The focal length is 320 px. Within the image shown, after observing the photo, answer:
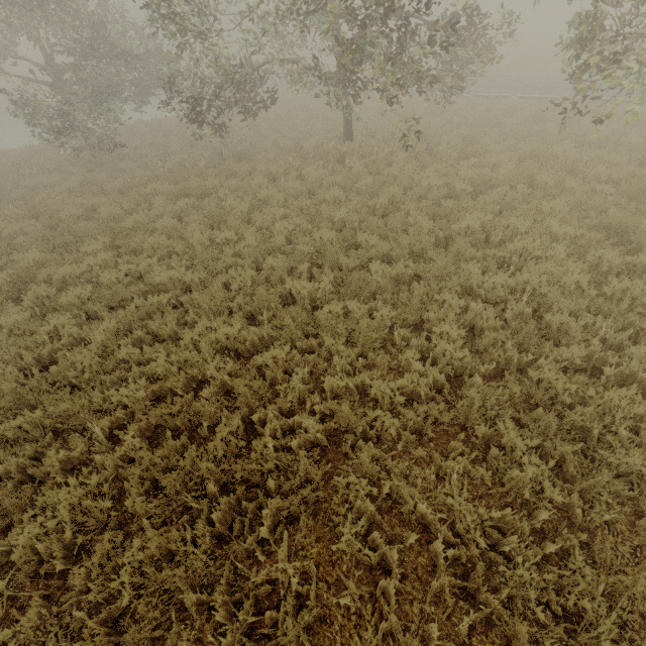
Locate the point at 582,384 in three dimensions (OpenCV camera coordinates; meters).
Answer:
(3.42, 0.80, 4.25)

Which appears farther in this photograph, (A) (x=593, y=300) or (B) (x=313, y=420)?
(A) (x=593, y=300)

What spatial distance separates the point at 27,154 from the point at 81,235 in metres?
17.9

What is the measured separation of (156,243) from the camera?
9344mm

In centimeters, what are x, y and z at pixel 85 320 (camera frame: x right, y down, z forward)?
(-503, -5, 683)

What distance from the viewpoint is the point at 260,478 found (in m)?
4.00

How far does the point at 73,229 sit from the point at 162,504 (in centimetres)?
910

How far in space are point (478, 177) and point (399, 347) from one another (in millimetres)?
6657

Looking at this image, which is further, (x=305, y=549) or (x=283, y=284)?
(x=283, y=284)

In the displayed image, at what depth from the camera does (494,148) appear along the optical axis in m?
11.8

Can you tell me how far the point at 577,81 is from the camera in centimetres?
801

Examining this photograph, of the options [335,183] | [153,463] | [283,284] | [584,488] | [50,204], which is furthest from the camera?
[50,204]

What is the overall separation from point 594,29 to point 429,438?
394 inches

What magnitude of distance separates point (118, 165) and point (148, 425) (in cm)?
1629

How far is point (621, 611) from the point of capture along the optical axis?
8.53 feet

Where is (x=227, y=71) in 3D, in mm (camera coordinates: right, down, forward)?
(-2900, -7657, 9820)

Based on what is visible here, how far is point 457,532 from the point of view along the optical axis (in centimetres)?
353

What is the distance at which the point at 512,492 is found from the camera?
11.7ft

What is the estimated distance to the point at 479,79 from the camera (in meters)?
23.1

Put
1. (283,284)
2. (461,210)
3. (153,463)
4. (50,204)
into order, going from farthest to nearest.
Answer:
(50,204)
(461,210)
(283,284)
(153,463)

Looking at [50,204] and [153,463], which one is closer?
[153,463]

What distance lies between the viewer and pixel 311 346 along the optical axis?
5.70 metres

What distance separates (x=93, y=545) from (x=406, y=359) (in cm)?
478
